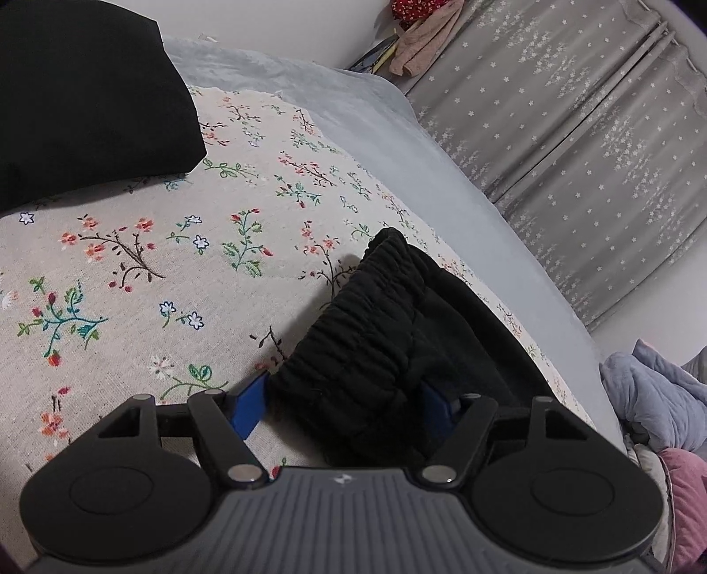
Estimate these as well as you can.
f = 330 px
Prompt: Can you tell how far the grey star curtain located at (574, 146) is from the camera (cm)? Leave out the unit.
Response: 147

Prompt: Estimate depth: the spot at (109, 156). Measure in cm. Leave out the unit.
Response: 13

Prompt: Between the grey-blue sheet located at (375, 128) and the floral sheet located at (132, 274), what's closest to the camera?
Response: floral sheet

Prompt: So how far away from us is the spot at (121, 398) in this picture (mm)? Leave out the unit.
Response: 102

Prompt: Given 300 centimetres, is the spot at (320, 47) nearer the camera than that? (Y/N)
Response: Y.

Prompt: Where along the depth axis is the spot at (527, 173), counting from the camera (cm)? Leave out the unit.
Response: 167

